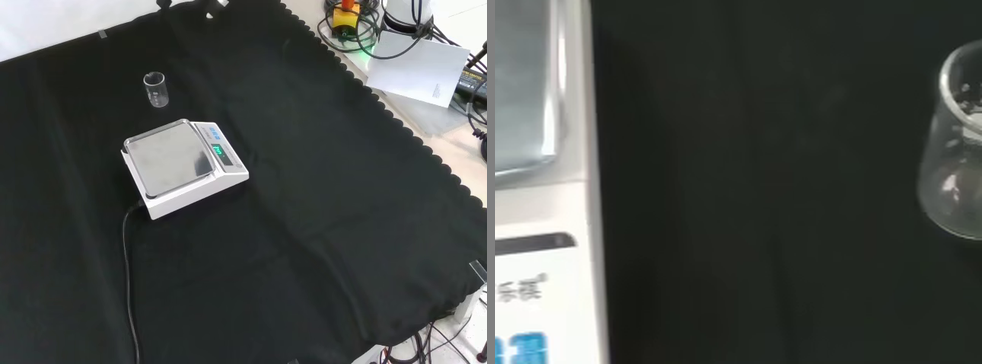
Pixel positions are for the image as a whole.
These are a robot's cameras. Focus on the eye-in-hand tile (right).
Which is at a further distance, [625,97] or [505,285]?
[625,97]

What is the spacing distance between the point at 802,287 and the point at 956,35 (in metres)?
0.17

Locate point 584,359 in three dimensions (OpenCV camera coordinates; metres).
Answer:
(-0.058, 0.067, 0.356)

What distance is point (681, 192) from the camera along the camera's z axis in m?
0.44

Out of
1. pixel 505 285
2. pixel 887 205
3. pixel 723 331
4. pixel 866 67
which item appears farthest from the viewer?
pixel 866 67

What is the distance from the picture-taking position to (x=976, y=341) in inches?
15.67

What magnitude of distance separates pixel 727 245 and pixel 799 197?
0.139 feet

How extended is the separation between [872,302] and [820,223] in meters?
0.04

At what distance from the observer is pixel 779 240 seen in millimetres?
424

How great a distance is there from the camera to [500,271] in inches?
14.14

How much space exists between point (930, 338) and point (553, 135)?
0.17 metres

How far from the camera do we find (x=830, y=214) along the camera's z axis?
1.421 ft

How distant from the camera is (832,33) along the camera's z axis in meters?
0.50

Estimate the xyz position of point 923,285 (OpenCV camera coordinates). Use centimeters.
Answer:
(7.8, 4.4, 41.3)

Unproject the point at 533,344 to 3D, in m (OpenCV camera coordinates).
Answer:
(-0.077, 0.061, 0.356)

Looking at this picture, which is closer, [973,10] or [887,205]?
[887,205]

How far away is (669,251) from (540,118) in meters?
0.09

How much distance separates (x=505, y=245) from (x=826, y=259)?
141mm

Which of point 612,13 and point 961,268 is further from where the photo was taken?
point 612,13

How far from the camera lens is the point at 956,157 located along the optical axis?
1.293 ft

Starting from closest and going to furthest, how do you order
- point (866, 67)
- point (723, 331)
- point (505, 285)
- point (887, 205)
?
point (505, 285) < point (723, 331) < point (887, 205) < point (866, 67)

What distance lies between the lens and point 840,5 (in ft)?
1.68

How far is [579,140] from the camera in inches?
15.10
